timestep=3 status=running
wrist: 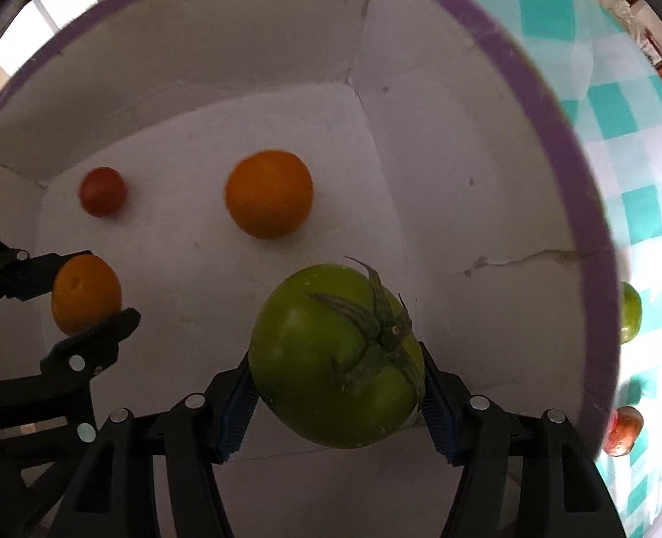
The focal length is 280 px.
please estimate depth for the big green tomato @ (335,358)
7.0 centimeters

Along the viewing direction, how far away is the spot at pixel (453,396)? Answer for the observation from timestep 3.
7.4 centimeters

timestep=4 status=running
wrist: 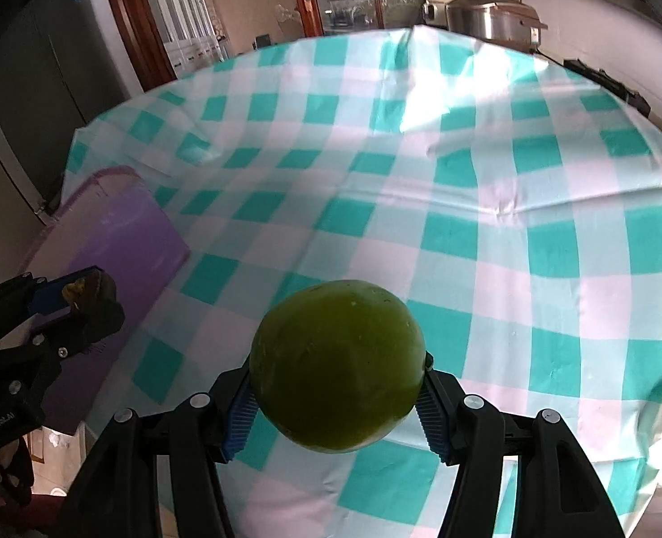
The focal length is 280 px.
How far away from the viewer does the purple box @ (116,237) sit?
20.6 centimeters

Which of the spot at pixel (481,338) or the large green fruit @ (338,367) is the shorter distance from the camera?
the large green fruit @ (338,367)

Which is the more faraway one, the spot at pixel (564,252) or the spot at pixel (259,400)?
the spot at pixel (564,252)

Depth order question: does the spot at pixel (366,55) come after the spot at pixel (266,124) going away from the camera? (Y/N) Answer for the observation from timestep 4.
N

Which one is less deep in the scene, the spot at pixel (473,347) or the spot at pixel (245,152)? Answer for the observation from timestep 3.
the spot at pixel (473,347)

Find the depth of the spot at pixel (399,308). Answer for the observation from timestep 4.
8.9 centimeters

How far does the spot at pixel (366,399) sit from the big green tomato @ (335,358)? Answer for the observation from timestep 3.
1.5 centimeters

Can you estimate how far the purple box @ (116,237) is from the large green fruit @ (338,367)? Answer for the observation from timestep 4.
25.6 centimeters

